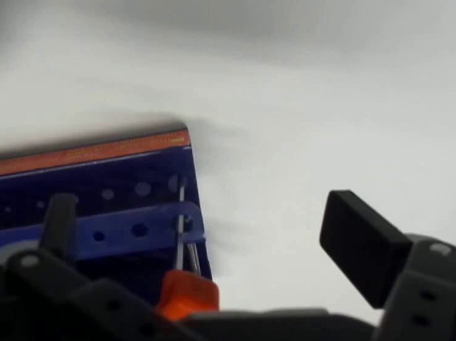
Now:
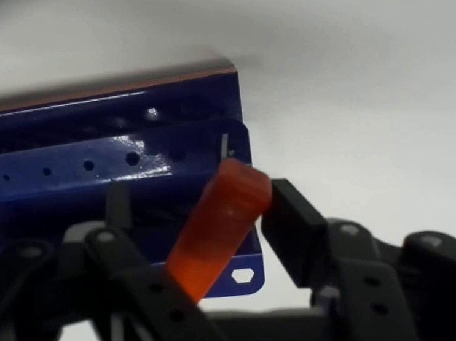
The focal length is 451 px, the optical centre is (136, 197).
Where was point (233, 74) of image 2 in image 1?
[187, 145]
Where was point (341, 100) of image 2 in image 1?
[286, 156]
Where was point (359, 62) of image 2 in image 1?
[301, 123]
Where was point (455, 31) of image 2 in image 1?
[382, 95]
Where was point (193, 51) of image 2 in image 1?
[150, 114]
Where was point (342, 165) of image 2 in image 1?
[290, 211]
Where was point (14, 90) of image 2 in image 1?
out of view
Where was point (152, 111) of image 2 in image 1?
[116, 178]
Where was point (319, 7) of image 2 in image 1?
[263, 75]
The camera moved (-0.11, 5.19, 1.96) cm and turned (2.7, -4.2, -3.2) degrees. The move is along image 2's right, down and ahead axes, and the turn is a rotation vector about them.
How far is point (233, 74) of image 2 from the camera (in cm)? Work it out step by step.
Same point in image 1: (187, 145)
Lens distortion: small
Corrected for the turn = (187, 145) rotated by (-2.7, 4.2, 3.2) degrees = (223, 170)
Shift in y = 170 - 74 = 96 px
Pixels from centre = 170 - 197 = -27 px
Depth = (focal length * move down - pixels from centre * move ahead) / shift = (451 * 5.19 - (-27) * 1.96) / 96 = (2340.69 - (-52.92)) / 96 = 2393.61 / 96 = 24.9 cm
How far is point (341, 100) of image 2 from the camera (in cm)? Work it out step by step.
Same point in image 1: (286, 156)
Lens distortion: small
Corrected for the turn = (286, 156) rotated by (-2.7, 4.2, 3.2) degrees = (325, 186)
Shift in y = 186 - 100 = 86 px
Pixels from centre = 186 - 197 = -11 px
Depth = (focal length * move down - pixels from centre * move ahead) / shift = (451 * 5.19 - (-11) * 1.96) / 86 = (2340.69 - (-21.56)) / 86 = 2362.25 / 86 = 27.5 cm
